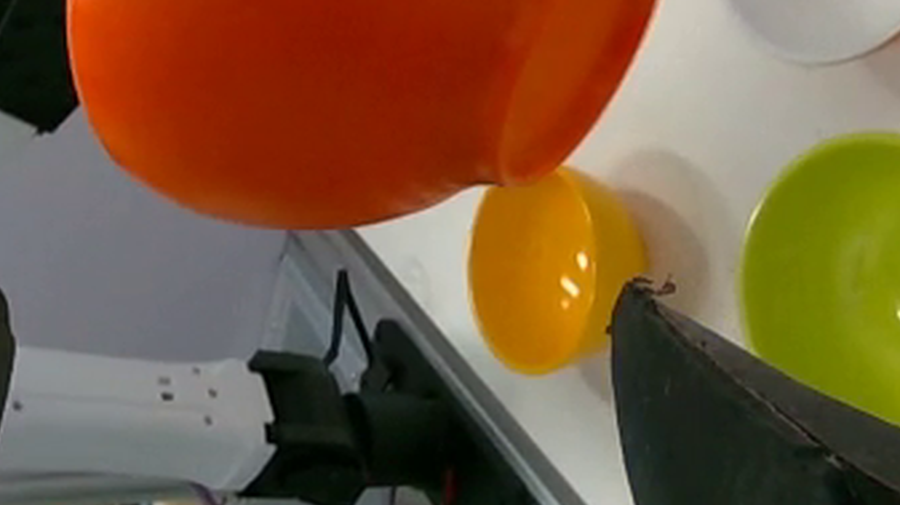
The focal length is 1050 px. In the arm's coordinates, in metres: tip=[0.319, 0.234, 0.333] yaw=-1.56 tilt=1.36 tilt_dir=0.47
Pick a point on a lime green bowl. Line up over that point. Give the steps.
Lime green bowl: at (890, 287)
Where the gripper would land: right of the image
Offset right in the image ~ -0.133 m
Offset up in the image ~ 0.025 m
Image right, in the arm's axes = (cos(yaw), sin(yaw)) = (cos(-1.56), sin(-1.56)) = (0.011, -1.000)
Image up, in the arm's axes = (-sin(yaw), cos(yaw)) = (1.000, 0.011)
Move = offset right * image right + offset up * image up = -0.133 * (0.011, -1.000) + 0.025 * (1.000, 0.011) = (0.024, 0.133) m
Target = tip + move = (0.319, 0.234) + (0.024, 0.133) = (0.343, 0.367) m
Distance to move = sqrt(0.024**2 + 0.133**2) = 0.135 m
Lined up to begin with (within 0.02 m)? 0.135 >= 0.02, so no
